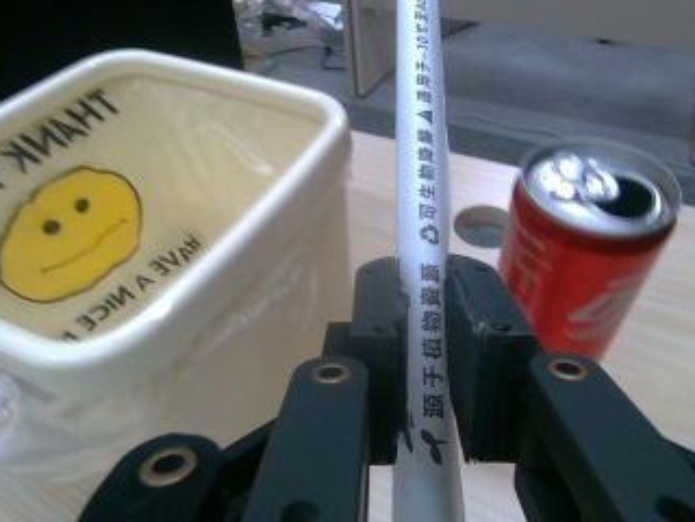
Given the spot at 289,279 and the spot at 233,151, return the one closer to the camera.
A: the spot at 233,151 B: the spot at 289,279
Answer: B: the spot at 289,279
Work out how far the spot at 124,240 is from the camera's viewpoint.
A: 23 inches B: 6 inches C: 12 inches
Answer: C: 12 inches
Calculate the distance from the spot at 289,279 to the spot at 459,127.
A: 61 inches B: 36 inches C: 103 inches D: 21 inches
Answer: A: 61 inches
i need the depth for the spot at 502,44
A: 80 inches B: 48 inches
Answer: A: 80 inches
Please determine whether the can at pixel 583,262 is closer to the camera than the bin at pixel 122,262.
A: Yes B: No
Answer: A: Yes
